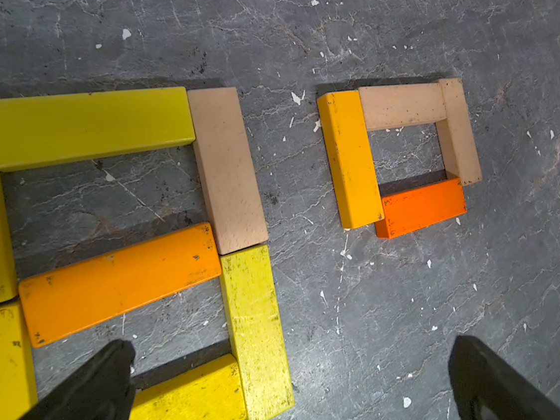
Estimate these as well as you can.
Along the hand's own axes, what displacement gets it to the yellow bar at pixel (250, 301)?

1.0 inches to the left / 2.3 inches down / 3.0 inches forward.

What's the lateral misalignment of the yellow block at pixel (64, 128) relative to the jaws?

4.3 inches to the left.

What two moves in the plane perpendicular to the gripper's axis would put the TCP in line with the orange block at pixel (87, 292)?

3.8 inches to the left / 1.1 inches down.

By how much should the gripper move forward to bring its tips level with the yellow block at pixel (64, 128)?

3.5 inches.

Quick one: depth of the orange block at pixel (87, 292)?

6.2 inches.

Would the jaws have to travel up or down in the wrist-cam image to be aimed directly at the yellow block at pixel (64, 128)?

Up.

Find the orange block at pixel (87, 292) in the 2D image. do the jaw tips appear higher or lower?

Lower.

